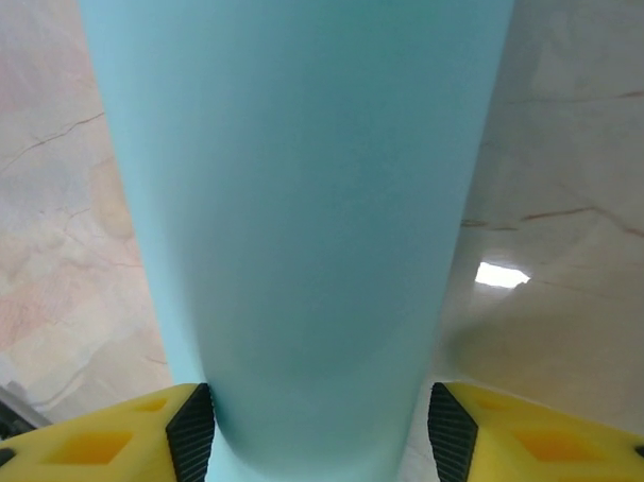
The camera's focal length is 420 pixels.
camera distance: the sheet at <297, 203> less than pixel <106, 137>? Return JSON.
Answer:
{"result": true}
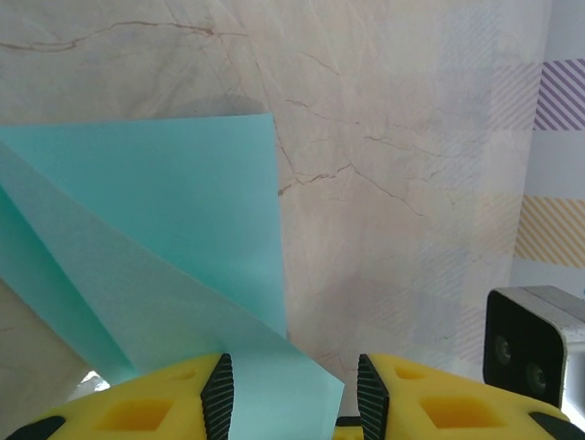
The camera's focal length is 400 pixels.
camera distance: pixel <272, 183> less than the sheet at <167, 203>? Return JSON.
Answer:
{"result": false}
